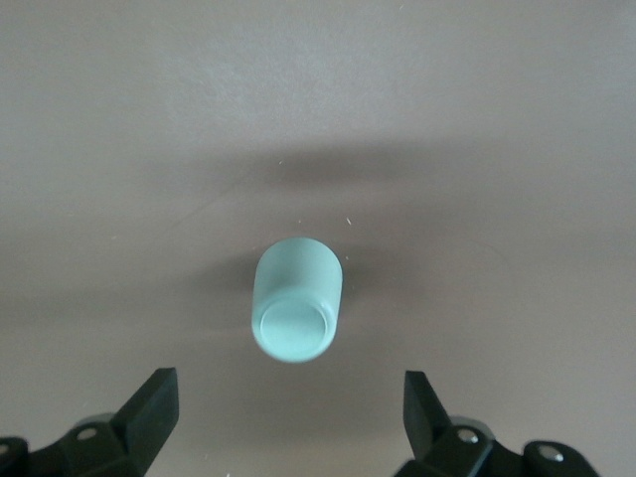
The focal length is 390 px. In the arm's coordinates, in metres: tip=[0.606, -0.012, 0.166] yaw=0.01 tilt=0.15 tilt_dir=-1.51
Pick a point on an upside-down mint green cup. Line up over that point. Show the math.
Upside-down mint green cup: at (296, 299)
Spot straight below the gripper: (301, 294)
Error right in the picture ~ -0.004 m
Error up in the picture ~ -0.003 m
Picture right, in the arm's axes = (cos(yaw), sin(yaw)) = (cos(0.01), sin(0.01)) = (1.000, 0.010)
Picture up, in the arm's axes = (-sin(yaw), cos(yaw)) = (-0.010, 1.000)
Move = error right * picture right + error up * picture up = -0.004 * (1.000, 0.010) + (-0.003) * (-0.010, 1.000) = (-0.004, -0.003) m
Goal = tip + move = (0.606, -0.012) + (-0.004, -0.003) = (0.602, -0.015) m
Distance to move = sqrt((-0.004)**2 + (-0.003)**2) = 0.005 m
Already lined up (within 0.02 m)? 0.005 < 0.02, so yes
